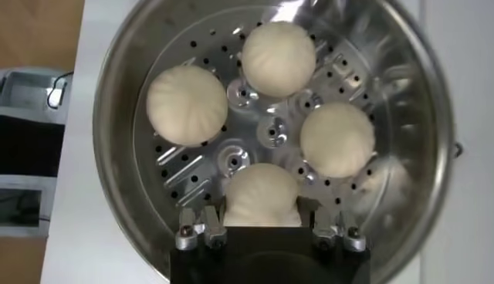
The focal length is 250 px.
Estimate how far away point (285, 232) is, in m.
0.157
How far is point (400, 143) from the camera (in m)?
0.260
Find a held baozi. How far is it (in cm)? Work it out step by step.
Location: (261, 195)
Edges: (225, 195), (297, 195)
Size in the image = 297 - 225 = 72 px
Real size ≈ 6.5 cm
Distance from the camera = focal length * real size / size in the image = 250 * 6.5 / 72 = 22.6 cm
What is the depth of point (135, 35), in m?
0.193
